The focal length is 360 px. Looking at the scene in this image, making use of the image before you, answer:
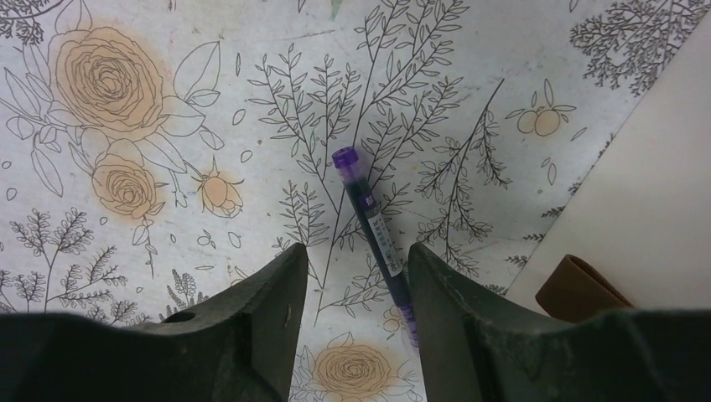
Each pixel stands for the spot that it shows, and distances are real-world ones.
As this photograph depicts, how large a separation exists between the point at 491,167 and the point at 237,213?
0.108 m

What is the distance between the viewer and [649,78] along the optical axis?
0.132 m

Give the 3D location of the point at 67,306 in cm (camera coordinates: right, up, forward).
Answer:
(-14.3, -5.0, 17.6)

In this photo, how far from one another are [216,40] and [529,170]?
12.9 cm

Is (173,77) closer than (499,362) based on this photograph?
No

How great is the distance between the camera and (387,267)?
160 mm

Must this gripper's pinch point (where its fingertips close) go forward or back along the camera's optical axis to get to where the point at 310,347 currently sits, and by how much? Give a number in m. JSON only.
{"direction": "forward", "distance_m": 0.038}

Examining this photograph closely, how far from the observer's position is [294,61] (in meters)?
0.129

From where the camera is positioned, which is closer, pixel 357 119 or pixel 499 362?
pixel 499 362

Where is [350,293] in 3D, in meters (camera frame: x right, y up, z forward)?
(-0.004, -0.042, 0.173)

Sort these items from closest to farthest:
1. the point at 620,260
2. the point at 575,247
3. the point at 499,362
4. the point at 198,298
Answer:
the point at 499,362, the point at 620,260, the point at 575,247, the point at 198,298

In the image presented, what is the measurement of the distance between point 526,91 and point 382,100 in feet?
0.175

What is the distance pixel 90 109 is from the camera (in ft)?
0.446

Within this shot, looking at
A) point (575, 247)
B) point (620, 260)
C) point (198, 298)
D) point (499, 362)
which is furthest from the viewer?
point (198, 298)

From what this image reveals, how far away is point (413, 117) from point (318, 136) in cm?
3.7

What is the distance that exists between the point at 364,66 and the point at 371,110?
0.016 meters

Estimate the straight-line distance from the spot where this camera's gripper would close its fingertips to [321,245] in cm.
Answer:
2.0

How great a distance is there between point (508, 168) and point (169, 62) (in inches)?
5.31

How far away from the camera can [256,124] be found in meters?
0.139

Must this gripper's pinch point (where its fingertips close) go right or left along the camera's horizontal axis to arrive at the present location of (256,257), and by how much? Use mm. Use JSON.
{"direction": "left", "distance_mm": 46}

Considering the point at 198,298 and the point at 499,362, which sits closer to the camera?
the point at 499,362

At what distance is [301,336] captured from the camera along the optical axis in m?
0.184

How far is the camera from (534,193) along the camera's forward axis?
151 mm

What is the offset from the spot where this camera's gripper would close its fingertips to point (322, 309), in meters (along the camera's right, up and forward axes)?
(-0.017, -0.033, 0.027)

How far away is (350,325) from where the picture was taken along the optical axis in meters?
0.181

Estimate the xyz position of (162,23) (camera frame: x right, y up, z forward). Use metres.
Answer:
(-0.068, 0.063, 0.124)

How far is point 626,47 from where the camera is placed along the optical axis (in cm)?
12.8
